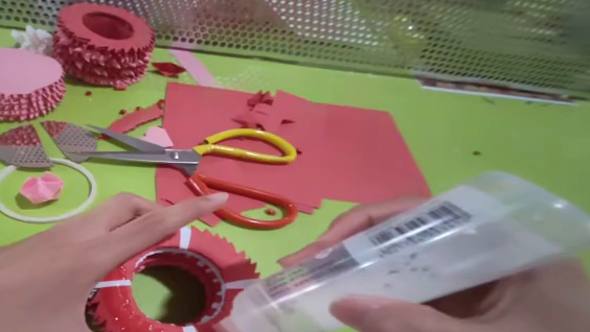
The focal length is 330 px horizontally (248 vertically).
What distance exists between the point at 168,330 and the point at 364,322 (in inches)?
3.73

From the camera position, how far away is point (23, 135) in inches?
11.51

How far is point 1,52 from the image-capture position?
0.289 m

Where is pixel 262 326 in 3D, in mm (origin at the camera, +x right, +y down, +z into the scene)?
(-10, 104, 159)

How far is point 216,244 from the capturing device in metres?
0.211

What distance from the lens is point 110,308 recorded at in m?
0.143

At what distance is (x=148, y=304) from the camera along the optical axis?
200 millimetres

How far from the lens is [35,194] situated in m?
0.210

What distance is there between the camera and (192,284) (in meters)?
0.227

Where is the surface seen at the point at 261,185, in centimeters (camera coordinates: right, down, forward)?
(-2.8, 2.2, 34.4)

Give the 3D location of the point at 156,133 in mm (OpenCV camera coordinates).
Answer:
(-134, -51, 342)

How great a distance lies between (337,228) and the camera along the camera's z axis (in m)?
0.165

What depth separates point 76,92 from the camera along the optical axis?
0.352 meters
